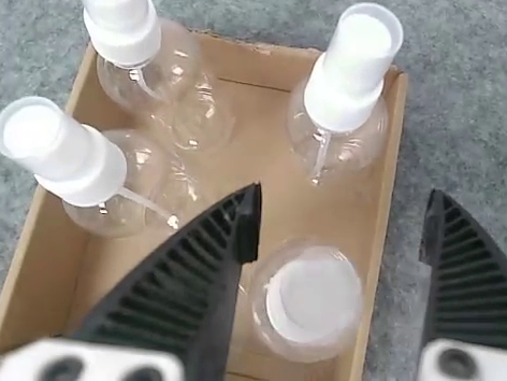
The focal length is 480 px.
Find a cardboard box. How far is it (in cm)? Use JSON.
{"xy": [63, 268], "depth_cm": 24.9}
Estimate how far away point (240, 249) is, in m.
0.118
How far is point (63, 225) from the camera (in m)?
0.245
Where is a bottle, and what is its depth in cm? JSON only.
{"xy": [151, 69], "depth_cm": 18.6}
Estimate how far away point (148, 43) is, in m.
0.171
